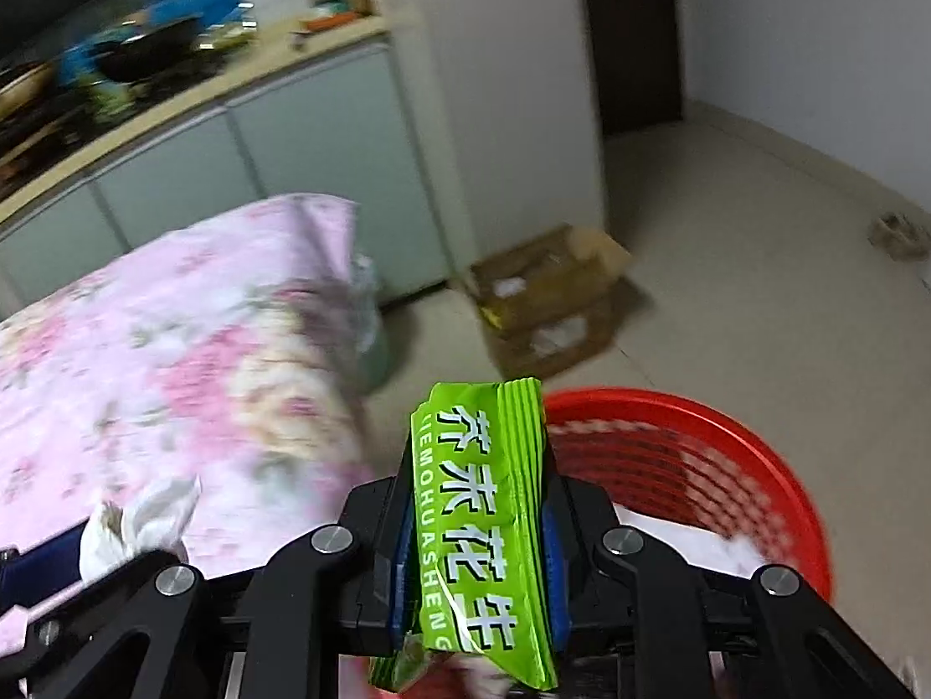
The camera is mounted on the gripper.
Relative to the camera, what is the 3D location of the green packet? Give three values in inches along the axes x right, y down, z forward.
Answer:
0.0, 0.8, 3.7
